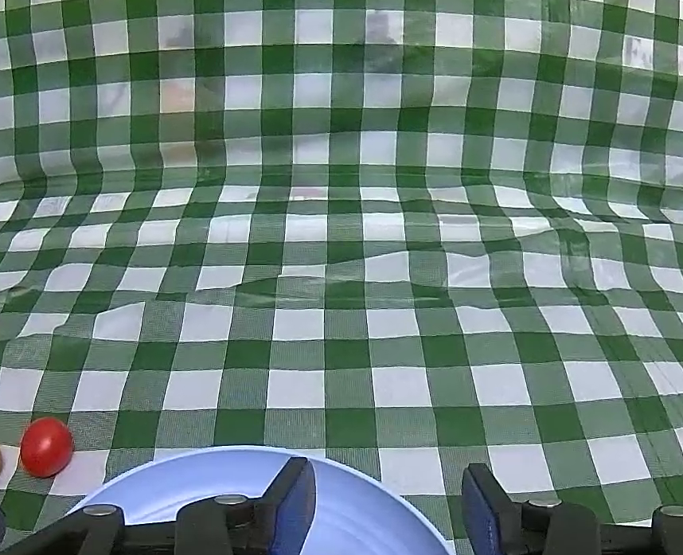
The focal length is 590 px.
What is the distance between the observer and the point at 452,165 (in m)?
0.556

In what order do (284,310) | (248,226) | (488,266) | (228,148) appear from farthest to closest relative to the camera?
1. (228,148)
2. (248,226)
3. (488,266)
4. (284,310)

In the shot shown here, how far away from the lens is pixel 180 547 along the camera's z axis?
0.078 meters

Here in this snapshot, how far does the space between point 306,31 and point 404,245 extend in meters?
0.216

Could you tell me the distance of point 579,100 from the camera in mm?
521

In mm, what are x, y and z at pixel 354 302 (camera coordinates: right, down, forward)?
(9, 17, 413)

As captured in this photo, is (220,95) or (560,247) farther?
(220,95)

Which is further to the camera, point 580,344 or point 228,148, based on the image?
point 228,148

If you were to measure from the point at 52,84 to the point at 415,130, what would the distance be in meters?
0.352

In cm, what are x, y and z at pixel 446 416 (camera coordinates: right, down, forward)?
(6.0, 8.0, 33.2)

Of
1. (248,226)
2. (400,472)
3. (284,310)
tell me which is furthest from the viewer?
(248,226)

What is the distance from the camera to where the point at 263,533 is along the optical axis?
95mm

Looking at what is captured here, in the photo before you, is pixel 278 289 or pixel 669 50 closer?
pixel 278 289

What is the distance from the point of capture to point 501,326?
39.3 cm

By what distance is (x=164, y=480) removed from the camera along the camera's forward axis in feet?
0.888

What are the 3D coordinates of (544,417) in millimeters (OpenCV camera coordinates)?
(121, 83, 333)

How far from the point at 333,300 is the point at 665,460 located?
0.244 metres

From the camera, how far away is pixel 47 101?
1.663 ft

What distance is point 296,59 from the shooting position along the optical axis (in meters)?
0.510

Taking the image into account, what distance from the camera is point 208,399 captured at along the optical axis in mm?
339

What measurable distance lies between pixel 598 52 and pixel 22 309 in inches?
21.40

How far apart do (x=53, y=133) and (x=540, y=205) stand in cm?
46.8

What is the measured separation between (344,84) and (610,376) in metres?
0.336
